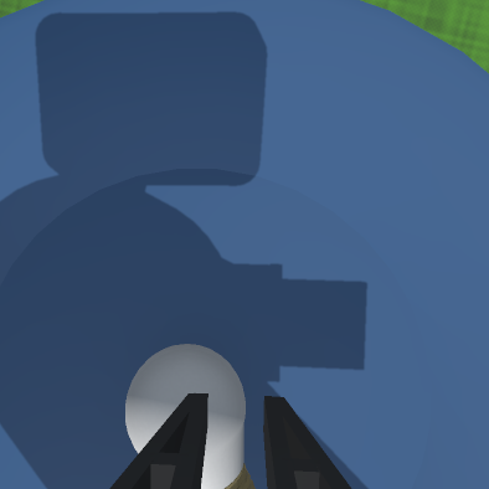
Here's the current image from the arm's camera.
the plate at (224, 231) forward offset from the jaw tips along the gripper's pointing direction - 36 millimeters.
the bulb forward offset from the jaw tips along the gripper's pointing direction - 8 millimeters.
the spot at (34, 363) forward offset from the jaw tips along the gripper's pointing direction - 37 millimeters.
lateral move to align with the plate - Left: 4 millimeters.
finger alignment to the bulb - Left: 17 millimeters; up: 1 millimeter.
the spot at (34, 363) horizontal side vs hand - Left.
